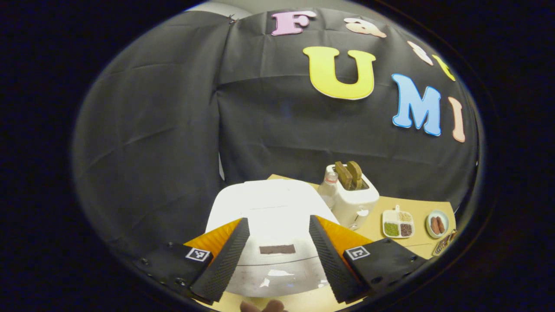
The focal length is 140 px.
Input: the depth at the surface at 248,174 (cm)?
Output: 88.6 cm.
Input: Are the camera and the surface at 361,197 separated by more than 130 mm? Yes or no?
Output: Yes.
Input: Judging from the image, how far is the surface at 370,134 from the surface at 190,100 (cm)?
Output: 92.4 cm.
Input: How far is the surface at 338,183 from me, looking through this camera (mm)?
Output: 399 mm.
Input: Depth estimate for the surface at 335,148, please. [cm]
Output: 63.9 cm.
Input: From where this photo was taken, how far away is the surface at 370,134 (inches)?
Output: 21.1 in.
